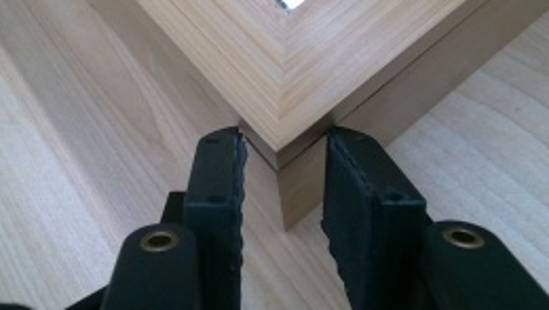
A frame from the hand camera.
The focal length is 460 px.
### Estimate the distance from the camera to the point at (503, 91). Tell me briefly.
About 18.7 cm.

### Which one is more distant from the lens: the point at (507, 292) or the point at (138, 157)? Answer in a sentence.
The point at (138, 157) is the farther one.

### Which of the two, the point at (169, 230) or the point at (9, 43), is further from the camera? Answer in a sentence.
My answer is the point at (9, 43).

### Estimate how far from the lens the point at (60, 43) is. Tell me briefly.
About 20.5 cm.

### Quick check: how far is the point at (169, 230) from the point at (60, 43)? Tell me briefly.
Straight line: 17.1 cm.

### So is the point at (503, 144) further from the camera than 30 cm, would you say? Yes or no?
No

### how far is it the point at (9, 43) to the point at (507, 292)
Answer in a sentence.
They're about 22.4 cm apart.

